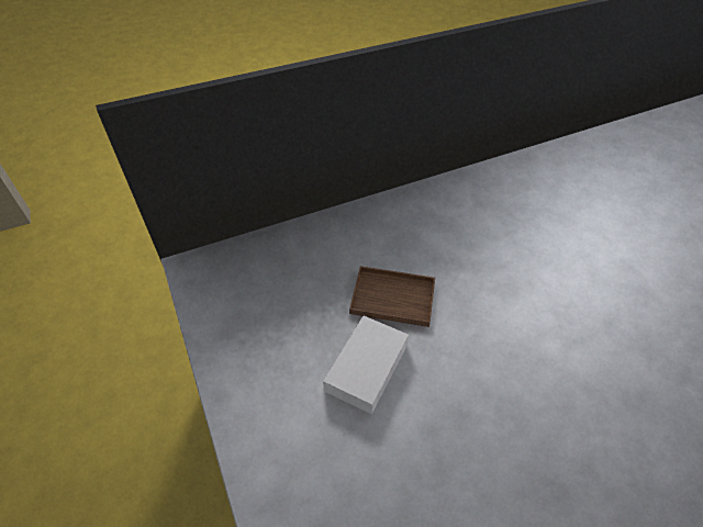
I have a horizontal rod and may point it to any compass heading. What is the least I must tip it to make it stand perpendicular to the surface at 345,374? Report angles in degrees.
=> approximately 90°
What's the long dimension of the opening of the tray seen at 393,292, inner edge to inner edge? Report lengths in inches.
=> approximately 5.9 inches
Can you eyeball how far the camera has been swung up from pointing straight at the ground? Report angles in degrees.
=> approximately 41°
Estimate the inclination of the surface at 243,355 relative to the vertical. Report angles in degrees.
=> approximately 90°
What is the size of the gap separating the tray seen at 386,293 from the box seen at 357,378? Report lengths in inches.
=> approximately 0.9 inches
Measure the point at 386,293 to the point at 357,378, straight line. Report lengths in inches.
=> approximately 8.5 inches
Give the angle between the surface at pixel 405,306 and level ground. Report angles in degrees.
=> approximately 0°
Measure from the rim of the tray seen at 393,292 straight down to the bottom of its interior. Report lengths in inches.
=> approximately 0.5 inches
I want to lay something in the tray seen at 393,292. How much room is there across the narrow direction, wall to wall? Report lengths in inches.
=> approximately 4.2 inches
